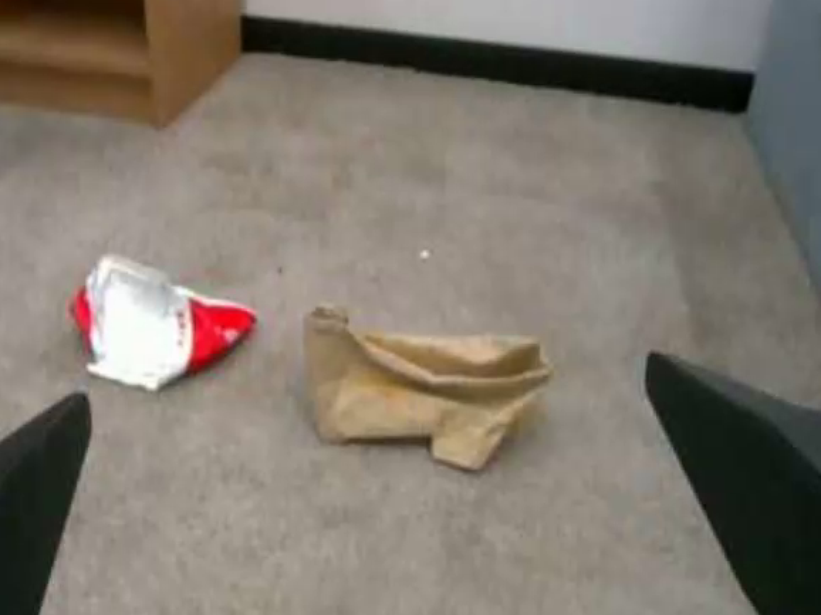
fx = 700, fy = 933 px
Estimate the actual length of the red-and-white wrapper.
(1) 8.3 centimetres
(2) 5.2 centimetres
(3) 13.5 centimetres
(4) 21.9 centimetres
-> (3) 13.5 centimetres
Checking: how far is the red-and-white wrapper from my camera right now?
(1) 128.7 centimetres
(2) 59.3 centimetres
(3) 87.4 centimetres
-> (2) 59.3 centimetres
Checking: how far is the paper bag from my camera right now?
(1) 77.0 centimetres
(2) 111.5 centimetres
(3) 53.2 centimetres
-> (3) 53.2 centimetres
